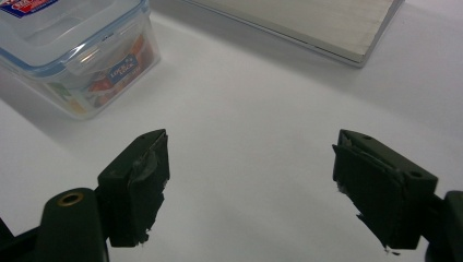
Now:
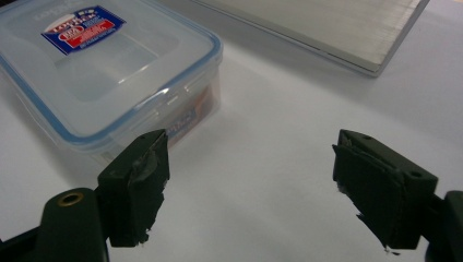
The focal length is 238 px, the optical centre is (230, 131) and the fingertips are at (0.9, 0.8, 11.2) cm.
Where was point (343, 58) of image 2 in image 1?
[328, 50]
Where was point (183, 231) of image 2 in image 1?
[178, 227]
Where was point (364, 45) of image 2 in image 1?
[348, 37]
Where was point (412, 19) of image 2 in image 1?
[391, 11]
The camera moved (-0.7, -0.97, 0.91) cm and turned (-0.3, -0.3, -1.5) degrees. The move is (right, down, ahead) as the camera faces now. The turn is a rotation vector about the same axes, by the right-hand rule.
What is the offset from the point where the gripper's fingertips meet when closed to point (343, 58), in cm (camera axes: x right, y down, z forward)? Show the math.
Same point in image 1: (328, 50)
Lens distortion: small
Corrected for the turn = (328, 50) rotated by (0.3, 0.3, 1.5) degrees = (332, 51)
Disparity in x = 332 − 343 = -11 px
Pixels from centre = 332 − 230 = 102 px
Depth = (focal length × move right − pixels from centre × move ahead) / disparity = (238 × (-0.7) − 102 × 0.91) / (-11) = (-166.6 − 92.82) / (-11) = -259.42 / (-11) = 23.6 cm
Right of the camera = (x − centre x) × depth / focal length = (343 − 230) × 23.6 / 238 = 11.2 cm
Down from the camera = (y − centre y) × depth / focal length = (58 − 131) × 23.6 / 238 = -7.2 cm
Offset = (right, down, depth) − fingertips = (11.2, -7.2, 23.6) − (0.9, 0.8, 11.2) = (10.3, -8.0, 12.4) cm
Is that point where the fingertips would close? no
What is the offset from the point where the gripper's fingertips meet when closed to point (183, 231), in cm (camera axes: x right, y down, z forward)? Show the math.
Same point in image 1: (178, 227)
Lens distortion: small
Corrected for the turn = (178, 227) rotated by (0.3, 0.3, 1.5) degrees = (177, 224)
Disparity in y = 224 − 231 = -7 px, too small to triangulate
Depth by eye ≈ 16.7 cm
Right of the camera = (x − centre x) × depth / focal length = (183 − 230) × 16.7 / 238 = -3.3 cm
Down from the camera = (y − centre y) × depth / focal length = (231 − 131) × 16.7 / 238 = 7.0 cm
Offset = (right, down, depth) − fingertips = (-3.3, 7.0, 16.7) − (0.9, 0.8, 11.2) = (-4.2, 6.2, 5.5) cm
Is that point where the fingertips would close? no
